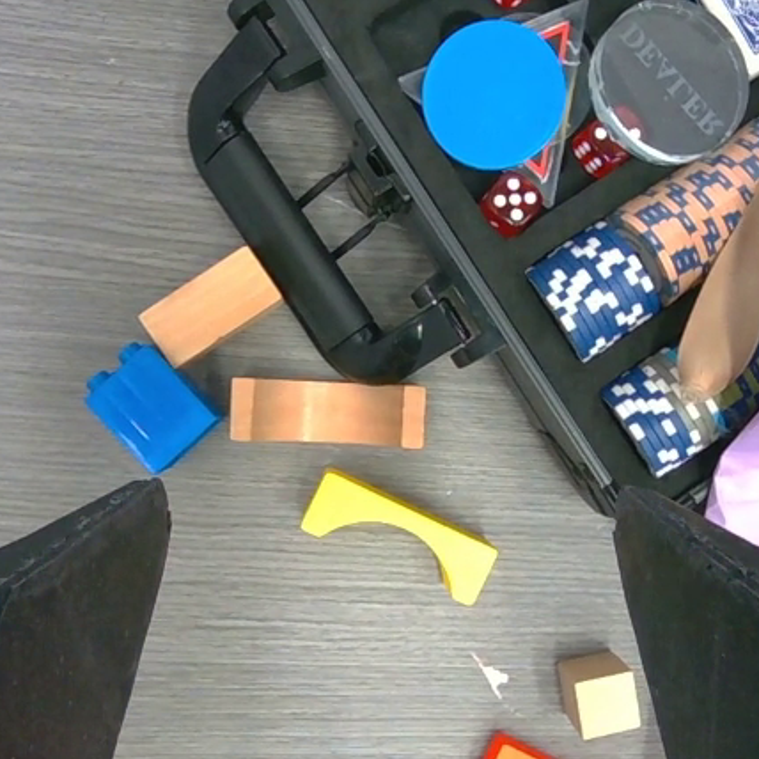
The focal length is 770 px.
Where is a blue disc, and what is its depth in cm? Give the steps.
Pixel: (493, 80)
Endpoints: (422, 94), (564, 94)
Apparent size = 564 - 422 = 142 px
Physical size: about 4.9 cm
Distance = focal length * physical size / apparent size = 770 * 4.9 / 142 = 26.6 cm
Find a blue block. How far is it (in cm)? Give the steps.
Pixel: (144, 399)
Endpoints: (114, 370), (188, 447)
Apparent size = sqrt((188 - 114)^2 + (447 - 370)^2) = 107 px
Physical size: about 3.9 cm
Distance = focal length * physical size / apparent size = 770 * 3.9 / 107 = 28.1 cm
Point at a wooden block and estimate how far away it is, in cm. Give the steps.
Pixel: (284, 410)
Endpoints: (230, 408), (425, 417)
Apparent size = sqrt((425 - 230)^2 + (417 - 408)^2) = 195 px
Physical size: about 7.5 cm
Distance = focal length * physical size / apparent size = 770 * 7.5 / 195 = 29.6 cm
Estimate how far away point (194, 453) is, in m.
0.317
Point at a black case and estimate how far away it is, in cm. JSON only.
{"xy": [321, 36], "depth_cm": 26.6}
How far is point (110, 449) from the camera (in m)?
0.314
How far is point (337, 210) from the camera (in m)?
0.315
